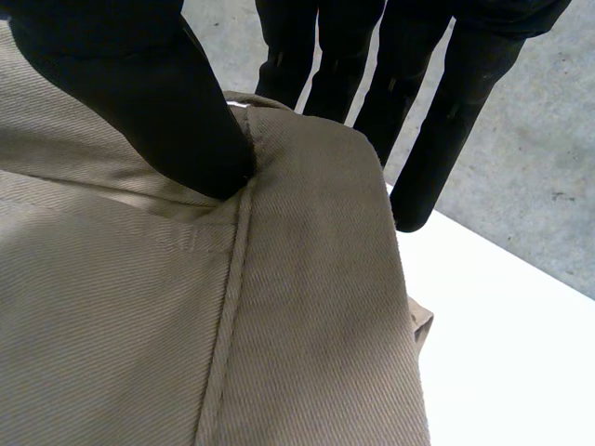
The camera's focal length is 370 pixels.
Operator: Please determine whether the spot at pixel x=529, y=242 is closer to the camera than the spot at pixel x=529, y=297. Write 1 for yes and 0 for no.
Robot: 0
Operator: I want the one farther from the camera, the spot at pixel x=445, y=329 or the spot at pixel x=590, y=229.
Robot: The spot at pixel x=590, y=229
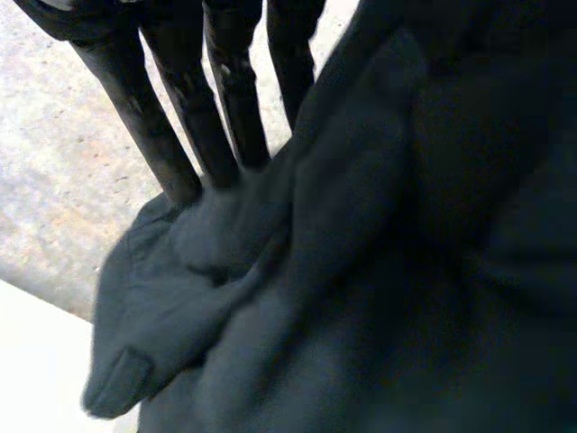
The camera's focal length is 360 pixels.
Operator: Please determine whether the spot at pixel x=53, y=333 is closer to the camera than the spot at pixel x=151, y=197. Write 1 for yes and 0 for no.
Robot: 1
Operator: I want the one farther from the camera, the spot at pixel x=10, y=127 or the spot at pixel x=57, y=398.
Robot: The spot at pixel x=10, y=127
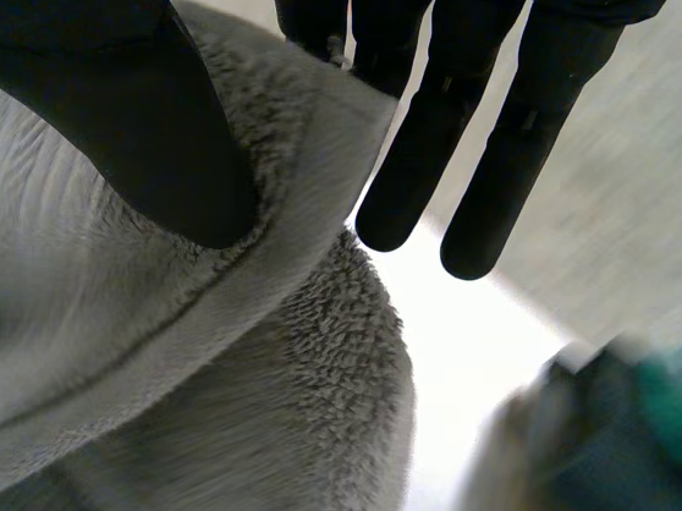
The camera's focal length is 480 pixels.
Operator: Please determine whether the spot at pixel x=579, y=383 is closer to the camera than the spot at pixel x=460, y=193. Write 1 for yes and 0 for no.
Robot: 1
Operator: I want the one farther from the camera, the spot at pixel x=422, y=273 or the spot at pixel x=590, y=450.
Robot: The spot at pixel x=422, y=273
